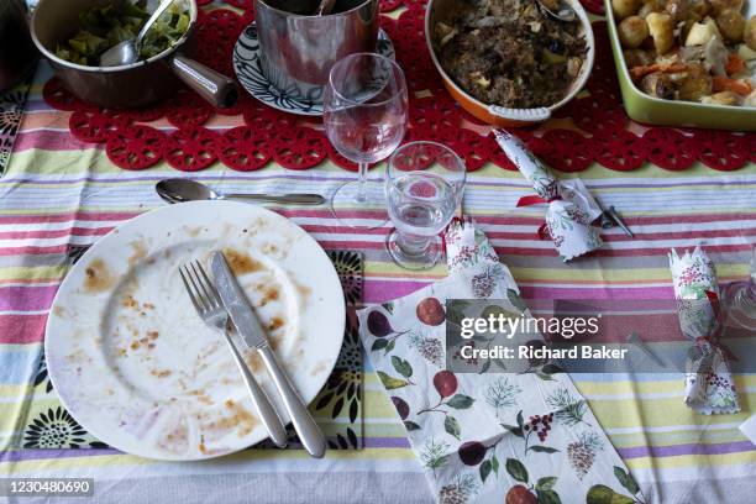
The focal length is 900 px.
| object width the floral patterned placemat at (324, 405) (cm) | 30 |
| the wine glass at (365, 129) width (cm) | 8 |
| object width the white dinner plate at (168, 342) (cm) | 26 |
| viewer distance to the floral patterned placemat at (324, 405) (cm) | 78 |
